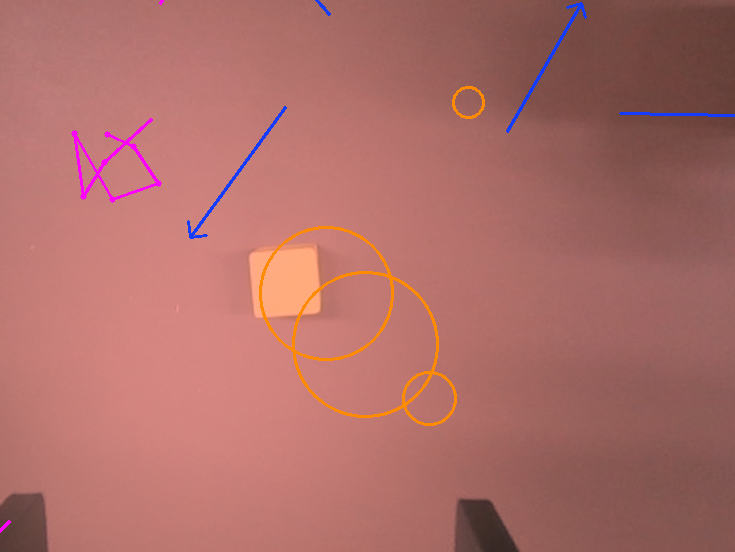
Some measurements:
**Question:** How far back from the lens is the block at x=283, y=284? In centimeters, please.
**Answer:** About 51.6 cm.

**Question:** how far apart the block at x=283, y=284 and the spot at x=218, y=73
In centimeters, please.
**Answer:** About 17.6 cm apart.

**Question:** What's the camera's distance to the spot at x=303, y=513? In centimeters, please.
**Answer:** It's 59.1 cm away.

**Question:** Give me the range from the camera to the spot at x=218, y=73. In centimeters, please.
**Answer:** Estimated at 53.9 cm.

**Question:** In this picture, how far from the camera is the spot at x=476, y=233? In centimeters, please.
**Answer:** Roughly 56.5 cm.

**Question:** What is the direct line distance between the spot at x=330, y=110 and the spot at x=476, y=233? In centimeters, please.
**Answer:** That's roughly 15.1 cm.

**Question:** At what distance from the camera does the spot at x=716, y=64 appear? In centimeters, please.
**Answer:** Close to 55.4 cm.

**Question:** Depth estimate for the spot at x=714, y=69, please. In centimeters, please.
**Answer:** It's 55.4 cm away.

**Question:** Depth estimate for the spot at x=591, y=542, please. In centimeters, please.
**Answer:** Somewhere near 60.4 cm.

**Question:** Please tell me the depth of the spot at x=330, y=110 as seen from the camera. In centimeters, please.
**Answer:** 54.7 cm, roughly.

